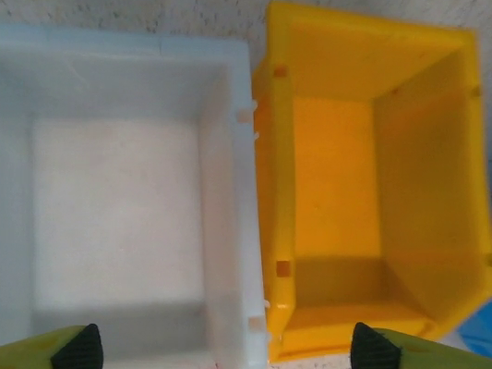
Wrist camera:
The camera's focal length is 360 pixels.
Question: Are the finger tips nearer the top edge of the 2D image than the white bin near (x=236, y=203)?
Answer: No.

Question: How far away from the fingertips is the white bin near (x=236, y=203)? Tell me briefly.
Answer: Something like 2.8 inches.

